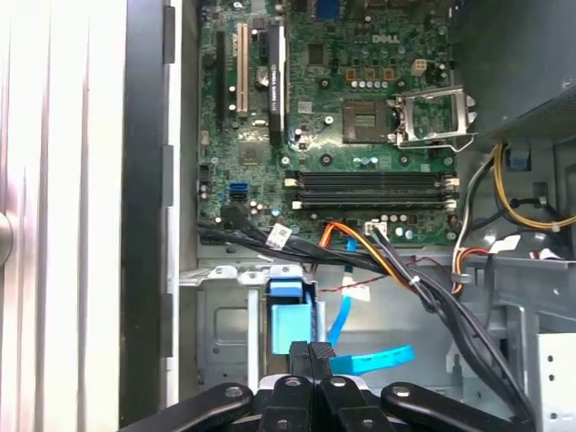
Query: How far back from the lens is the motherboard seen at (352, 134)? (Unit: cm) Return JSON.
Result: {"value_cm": 34.4}
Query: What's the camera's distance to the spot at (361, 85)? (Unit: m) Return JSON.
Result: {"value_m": 0.342}
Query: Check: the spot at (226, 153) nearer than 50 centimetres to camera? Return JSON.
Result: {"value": true}
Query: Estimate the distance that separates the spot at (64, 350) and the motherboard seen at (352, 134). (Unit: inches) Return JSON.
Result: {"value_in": 13.6}
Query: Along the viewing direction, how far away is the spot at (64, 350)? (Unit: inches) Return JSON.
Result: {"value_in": 13.4}
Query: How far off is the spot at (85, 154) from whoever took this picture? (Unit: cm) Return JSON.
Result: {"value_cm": 35.5}
